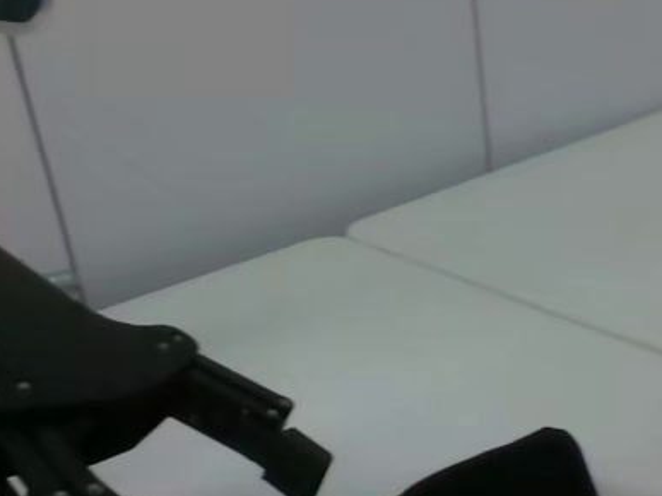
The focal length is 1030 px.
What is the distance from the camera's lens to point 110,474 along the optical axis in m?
0.528

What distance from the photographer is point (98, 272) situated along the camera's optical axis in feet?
2.577

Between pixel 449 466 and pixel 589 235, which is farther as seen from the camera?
pixel 589 235

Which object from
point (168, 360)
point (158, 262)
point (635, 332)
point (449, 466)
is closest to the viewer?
point (168, 360)

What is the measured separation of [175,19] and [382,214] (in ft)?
0.758

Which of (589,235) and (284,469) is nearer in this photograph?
(284,469)

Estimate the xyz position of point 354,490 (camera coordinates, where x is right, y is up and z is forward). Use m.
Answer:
(0.011, -0.113, 0.478)

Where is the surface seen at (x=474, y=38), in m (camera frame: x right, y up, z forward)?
(0.125, 0.182, 0.917)

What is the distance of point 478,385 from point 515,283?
0.141 meters

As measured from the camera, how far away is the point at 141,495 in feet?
1.655

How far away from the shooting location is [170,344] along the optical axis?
1.163ft

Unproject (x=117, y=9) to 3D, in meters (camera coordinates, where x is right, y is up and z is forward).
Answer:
(-0.154, 0.172, 0.755)

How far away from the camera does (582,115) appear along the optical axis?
0.987m

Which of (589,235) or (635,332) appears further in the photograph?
(589,235)

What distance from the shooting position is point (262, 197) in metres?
0.848

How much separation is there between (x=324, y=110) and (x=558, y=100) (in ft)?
0.789

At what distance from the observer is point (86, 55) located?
29.47 inches

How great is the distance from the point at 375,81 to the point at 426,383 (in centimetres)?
38.3

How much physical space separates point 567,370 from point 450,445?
3.58 inches

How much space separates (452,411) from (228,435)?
199mm

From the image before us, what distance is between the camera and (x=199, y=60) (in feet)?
2.607

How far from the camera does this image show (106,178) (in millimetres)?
774

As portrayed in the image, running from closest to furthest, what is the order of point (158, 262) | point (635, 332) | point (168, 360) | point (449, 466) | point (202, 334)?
point (168, 360), point (449, 466), point (635, 332), point (202, 334), point (158, 262)
